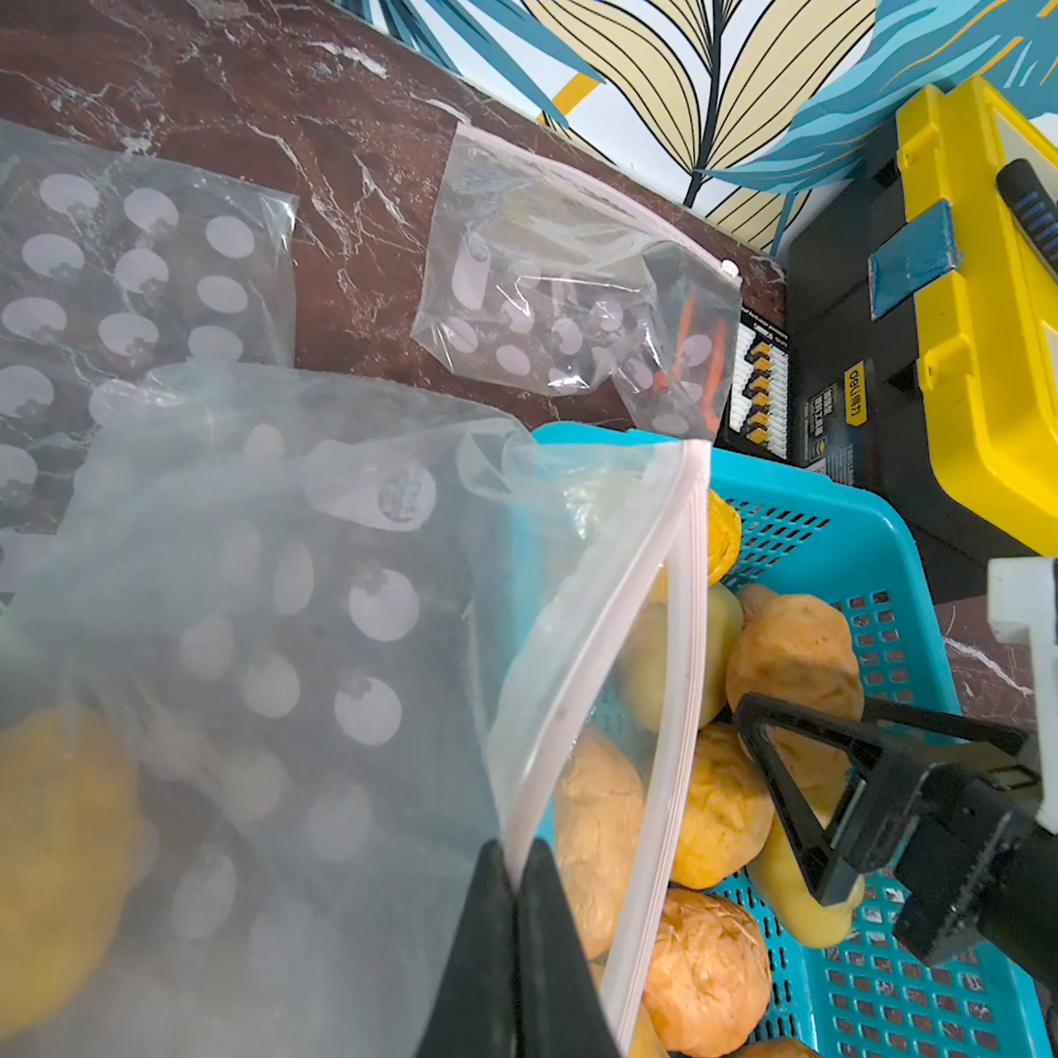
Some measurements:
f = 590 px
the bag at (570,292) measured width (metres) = 0.248
